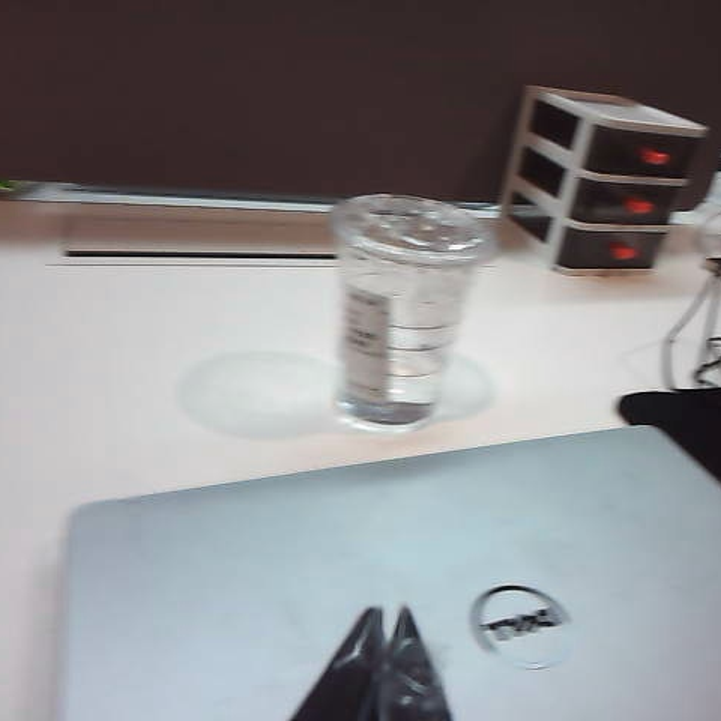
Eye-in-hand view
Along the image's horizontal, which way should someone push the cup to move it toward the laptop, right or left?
left

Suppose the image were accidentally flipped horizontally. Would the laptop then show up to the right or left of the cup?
right

